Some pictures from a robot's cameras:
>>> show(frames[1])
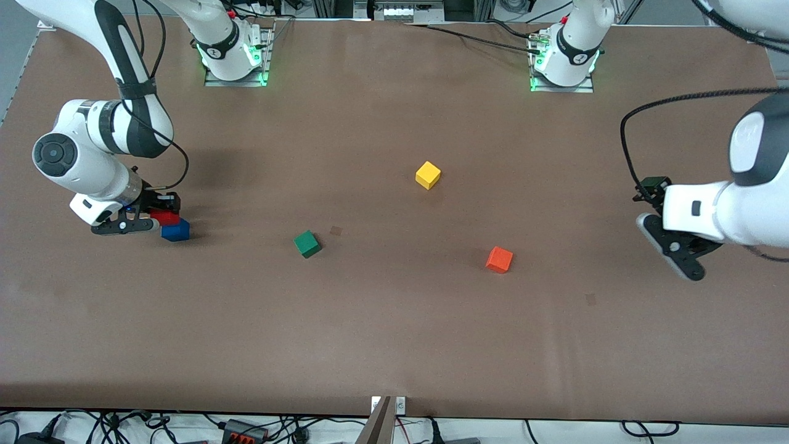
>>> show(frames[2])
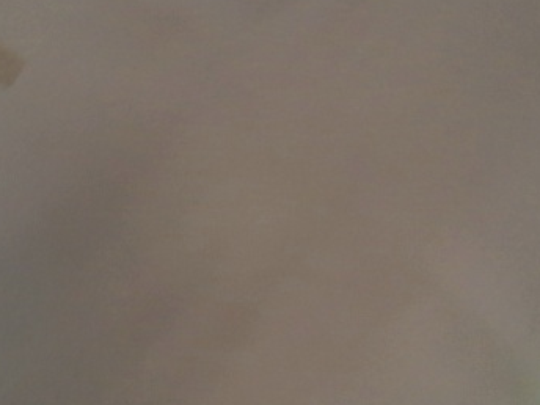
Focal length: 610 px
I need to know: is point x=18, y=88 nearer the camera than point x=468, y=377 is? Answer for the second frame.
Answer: yes
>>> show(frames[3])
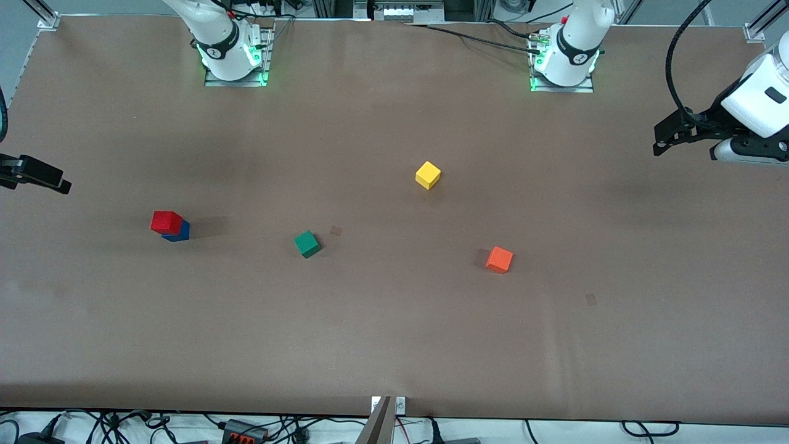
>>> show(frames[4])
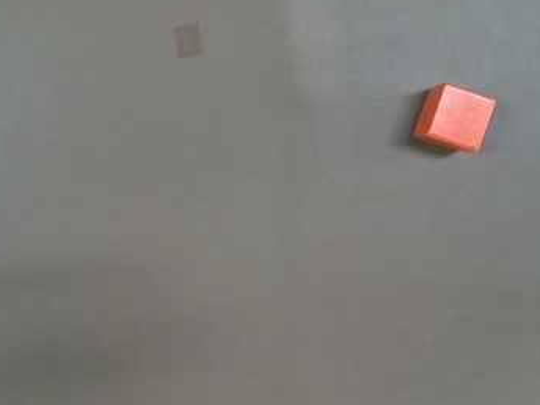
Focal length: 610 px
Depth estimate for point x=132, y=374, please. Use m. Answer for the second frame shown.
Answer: 0.521 m
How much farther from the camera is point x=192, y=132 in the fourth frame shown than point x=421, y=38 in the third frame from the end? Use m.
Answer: 0.097 m
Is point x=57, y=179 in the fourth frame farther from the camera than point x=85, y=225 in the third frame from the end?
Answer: yes
